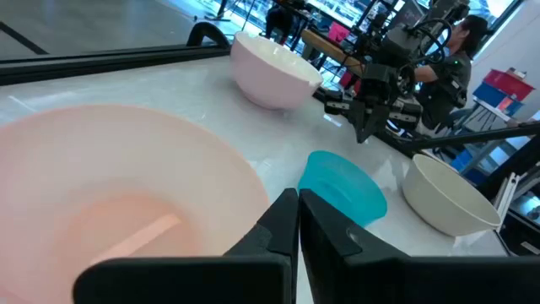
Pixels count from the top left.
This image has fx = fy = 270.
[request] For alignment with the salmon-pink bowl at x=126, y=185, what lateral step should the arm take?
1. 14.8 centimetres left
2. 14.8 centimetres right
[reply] 1. 14.8 centimetres left
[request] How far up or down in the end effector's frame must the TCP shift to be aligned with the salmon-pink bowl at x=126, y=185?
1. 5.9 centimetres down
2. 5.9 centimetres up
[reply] 1. 5.9 centimetres down
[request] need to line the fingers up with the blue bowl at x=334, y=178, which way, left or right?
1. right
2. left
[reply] 1. right
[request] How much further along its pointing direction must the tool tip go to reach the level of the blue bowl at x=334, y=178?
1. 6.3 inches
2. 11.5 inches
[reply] 2. 11.5 inches
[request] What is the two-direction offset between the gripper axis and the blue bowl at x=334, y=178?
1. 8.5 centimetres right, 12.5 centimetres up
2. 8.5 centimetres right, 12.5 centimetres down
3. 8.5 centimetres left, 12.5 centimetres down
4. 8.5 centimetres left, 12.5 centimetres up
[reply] 2. 8.5 centimetres right, 12.5 centimetres down
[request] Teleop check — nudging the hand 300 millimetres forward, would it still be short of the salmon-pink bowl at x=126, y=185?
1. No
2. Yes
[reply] 1. No
